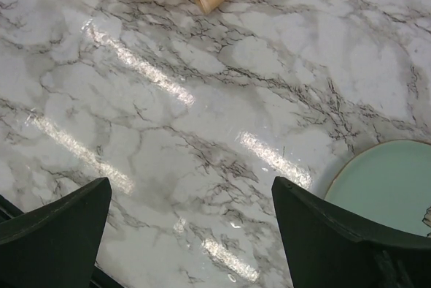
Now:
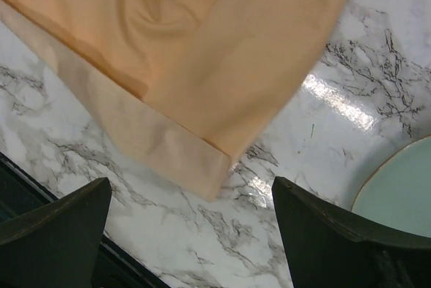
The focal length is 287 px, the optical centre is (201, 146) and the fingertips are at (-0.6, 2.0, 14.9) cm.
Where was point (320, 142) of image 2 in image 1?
[290, 161]
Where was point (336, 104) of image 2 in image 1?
[299, 131]
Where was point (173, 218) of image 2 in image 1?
[166, 239]
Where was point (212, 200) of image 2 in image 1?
[202, 217]
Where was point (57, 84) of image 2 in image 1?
[59, 115]
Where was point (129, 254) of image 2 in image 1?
[118, 281]
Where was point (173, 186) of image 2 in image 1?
[167, 207]
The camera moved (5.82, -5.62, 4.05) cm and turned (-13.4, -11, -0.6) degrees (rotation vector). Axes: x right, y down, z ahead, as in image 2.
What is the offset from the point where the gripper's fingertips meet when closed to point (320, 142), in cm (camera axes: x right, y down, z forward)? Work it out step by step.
Match in image 1: (290, 161)
Lens distortion: small
Without the rotation = (290, 161) rotated by (13.4, 11, 0.6) degrees = (357, 93)
Parallax in y = 93 - 142 = -49 px
Pixels from centre = 93 - 146 = -53 px
Depth = (focal length · move down - pixels from centre · move ahead) / parallax = (287 · (-5.62) - (-53) · 4.05) / (-49) = (-1612.94 - (-214.65)) / (-49) = -1398.29 / (-49) = 28.5 cm
Right of the camera = (x - centre x) · depth / focal length = (320 - 201) · 28.5 / 287 = 11.8 cm
Down from the camera = (y - centre y) · depth / focal length = (142 - 146) · 28.5 / 287 = -0.4 cm
From the fingertips = (right, down, depth) - fingertips = (11.8, -0.4, 28.5) - (-0.6, 2.0, 14.9) = (12.4, -2.4, 13.6) cm
Between the fingers? no
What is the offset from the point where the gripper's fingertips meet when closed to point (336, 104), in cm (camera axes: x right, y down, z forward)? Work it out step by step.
Match in image 1: (299, 131)
Lens distortion: small
Without the rotation = (299, 131) rotated by (13.4, 11, 0.6) degrees = (372, 58)
Parallax in y = 58 - 104 = -46 px
Pixels from centre = 58 - 146 = -88 px
Depth = (focal length · move down - pixels from centre · move ahead) / parallax = (287 · (-5.62) - (-88) · 4.05) / (-46) = (-1612.94 - (-356.4)) / (-46) = -1256.54 / (-46) = 27.3 cm
Right of the camera = (x - centre x) · depth / focal length = (336 - 201) · 27.3 / 287 = 12.8 cm
Down from the camera = (y - centre y) · depth / focal length = (104 - 146) · 27.3 / 287 = -4.0 cm
From the fingertips = (right, down, depth) - fingertips = (12.8, -4.0, 27.3) - (-0.6, 2.0, 14.9) = (13.4, -6.0, 12.4) cm
Between the fingers? no
